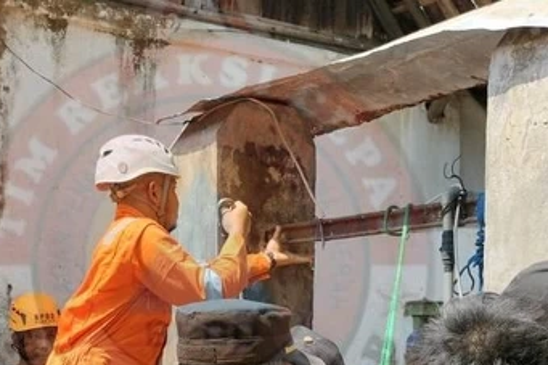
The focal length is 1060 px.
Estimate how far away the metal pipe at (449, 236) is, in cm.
363.5
